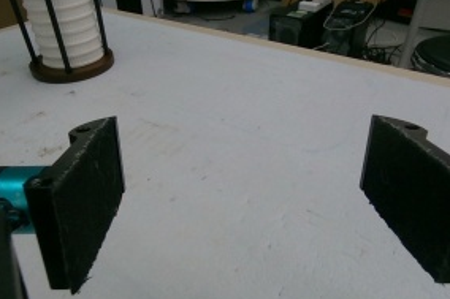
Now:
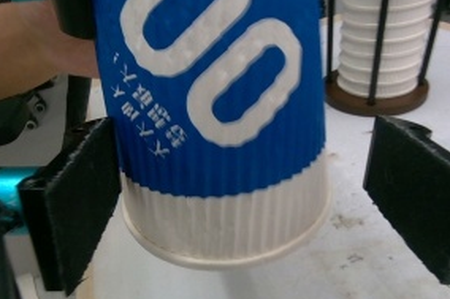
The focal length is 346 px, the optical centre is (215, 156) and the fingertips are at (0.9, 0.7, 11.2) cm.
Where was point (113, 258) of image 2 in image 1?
out of view
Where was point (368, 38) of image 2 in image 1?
[46, 19]
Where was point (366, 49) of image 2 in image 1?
[49, 29]
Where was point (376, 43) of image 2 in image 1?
[52, 22]
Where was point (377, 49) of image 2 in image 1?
[56, 27]
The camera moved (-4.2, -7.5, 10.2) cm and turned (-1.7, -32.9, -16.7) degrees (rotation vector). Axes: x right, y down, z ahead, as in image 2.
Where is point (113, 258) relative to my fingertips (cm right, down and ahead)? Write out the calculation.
Same point in image 1: out of view, so can't triangulate
Depth ≈ 24.5 cm
Right of the camera = (x − centre x) × depth ÷ focal length = (113 − 215) × 24.5 ÷ 346 = -7.2 cm
Down from the camera = (y − centre y) × depth ÷ focal length = (258 − 156) × 24.5 ÷ 346 = 7.2 cm
Offset = (right, down, depth) − fingertips = (-7.2, 7.2, 24.5) − (0.9, 0.7, 11.2) = (-8.1, 6.5, 13.3) cm
Would the fingertips close on that exact spot? no
